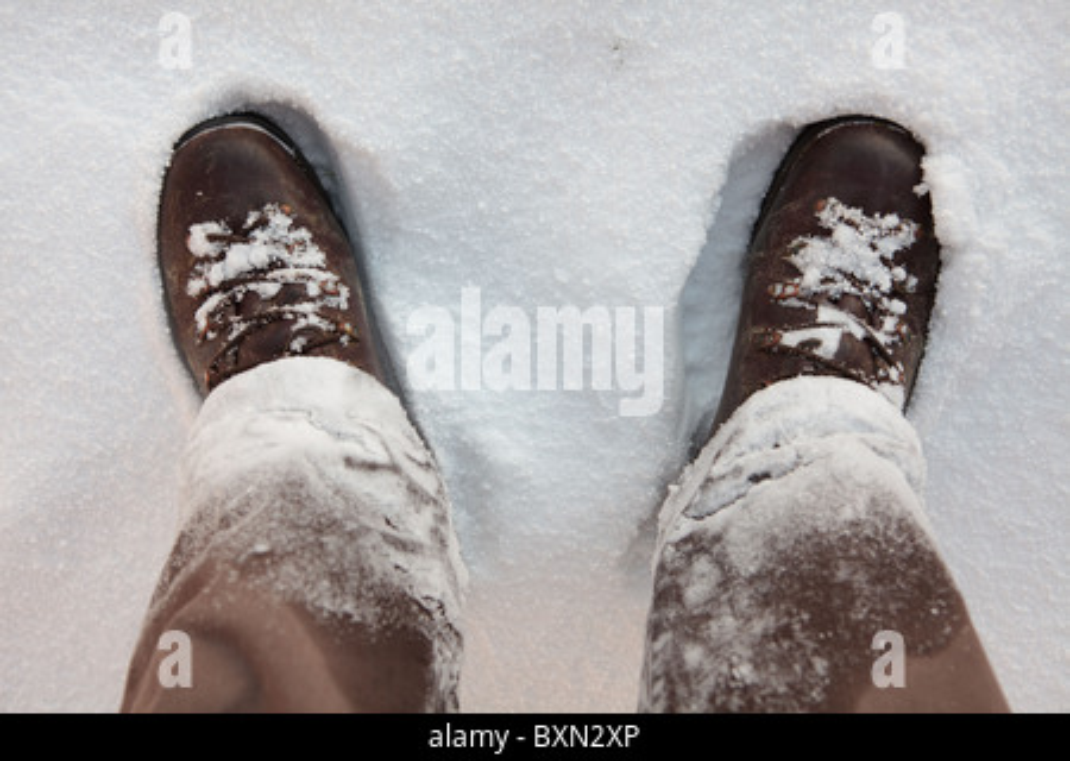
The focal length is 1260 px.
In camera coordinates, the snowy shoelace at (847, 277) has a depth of 0.704 m.
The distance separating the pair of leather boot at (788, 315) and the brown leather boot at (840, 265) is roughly 0.047 m.
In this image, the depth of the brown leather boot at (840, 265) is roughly 0.706 m.
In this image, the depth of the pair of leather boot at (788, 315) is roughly 0.688 m.
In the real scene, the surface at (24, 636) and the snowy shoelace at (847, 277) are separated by 0.525 m, point to point.
